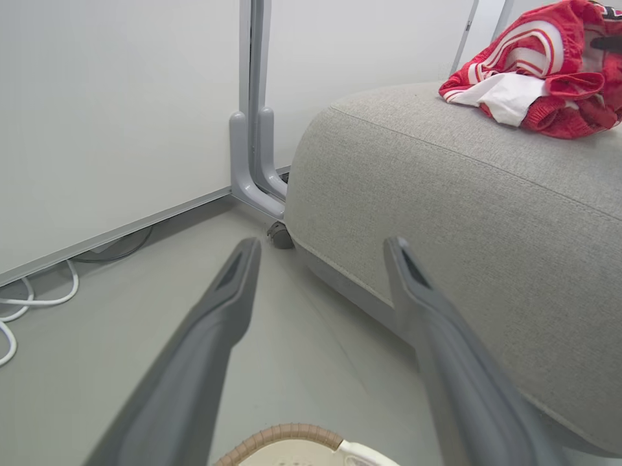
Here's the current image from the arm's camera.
Q: Which has more distance from the camera: the spot at pixel [243, 437] or the clothing at [558, 72]?
A: the spot at pixel [243, 437]
Q: Is the spot at pixel [437, 70] nearer to the camera than the seat at [535, 246], or the other way round?
A: the seat at [535, 246]
Q: depth from camera for the spot at pixel [278, 352]
Give it in mm. No need to be exact. Say it as you would aloud.
A: five hundred three millimetres
Q: How far away does the spot at pixel [184, 218] sit from the point where this was shot, in mm? No need to be exact. Say it as you would aloud.
A: seven hundred forty-five millimetres
